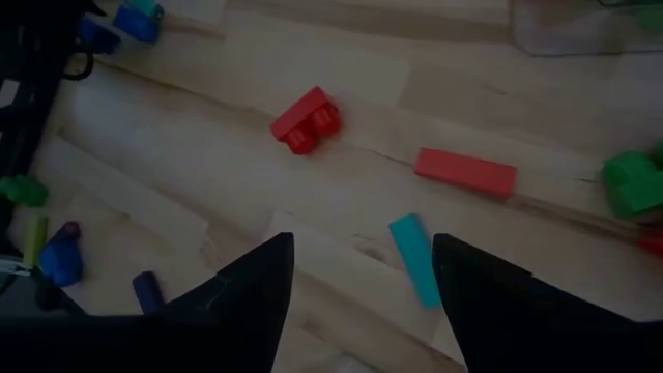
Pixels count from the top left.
Input: How much should the hand move up or down, in its own frame, to line up with the teal bar near column 415, row 258? Tell me briefly.
Output: Jog 98 millimeters down.
Input: find the forward offset of the teal bar near column 415, row 258 from the fingertips along the tool axis
Tell me briefly.
Output: Approx. 147 millimeters.
Input: In this wrist-cam shot, is the teal bar near column 415, row 258 on the left or the right side of the fingers? Tell me briefly.
Output: Right.
